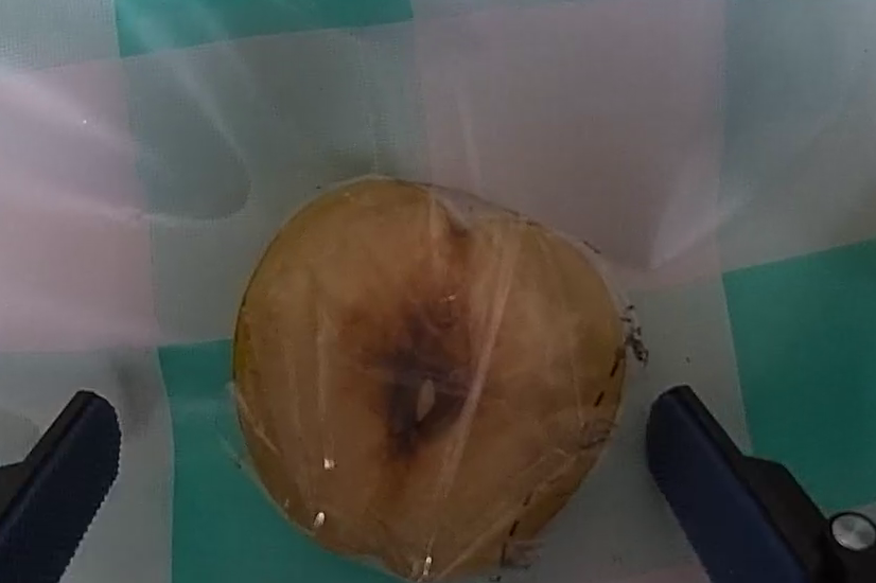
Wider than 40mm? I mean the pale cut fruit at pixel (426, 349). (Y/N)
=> Y
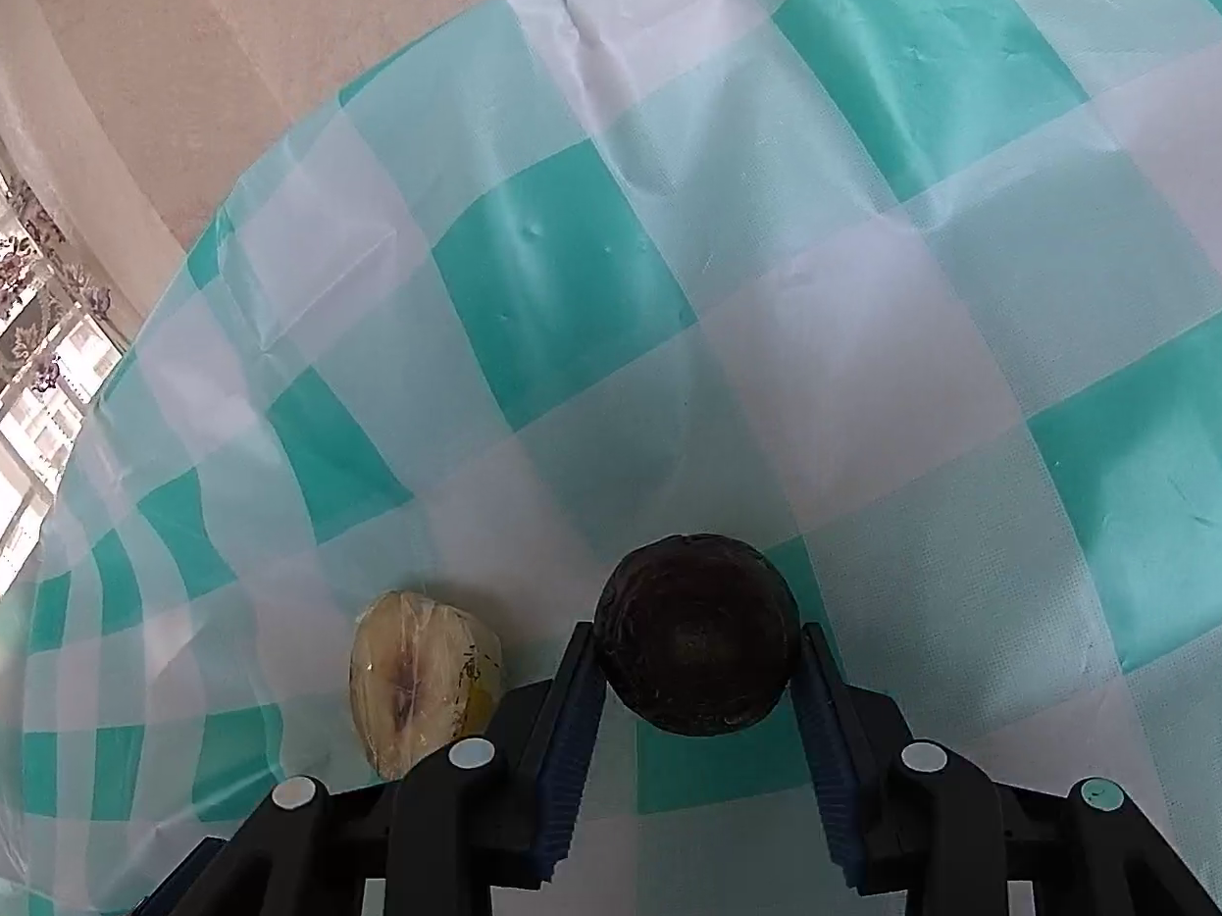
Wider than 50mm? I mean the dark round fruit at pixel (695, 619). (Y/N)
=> N
